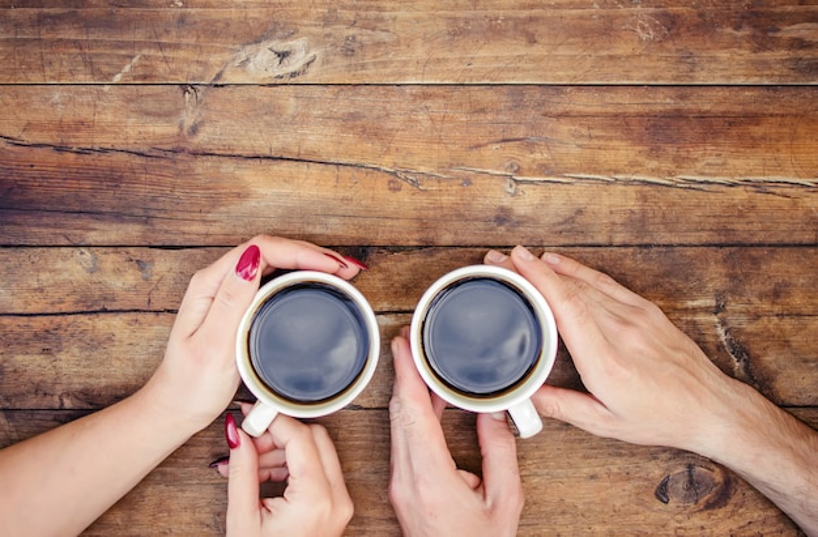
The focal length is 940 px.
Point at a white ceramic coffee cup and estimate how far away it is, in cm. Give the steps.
Position in the image: (518, 390)
Edge pixels: (452, 271), (535, 434)
Span in the image = sqrt((535 - 452)**2 + (434 - 271)**2) = 183 px
True span ~ 10.6 cm
Distance from the camera = focal length * true span / span in the image = 940 * 10.6 / 183 = 54.4 cm
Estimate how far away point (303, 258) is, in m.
0.567
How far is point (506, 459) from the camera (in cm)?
59.6
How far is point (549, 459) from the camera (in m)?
0.622
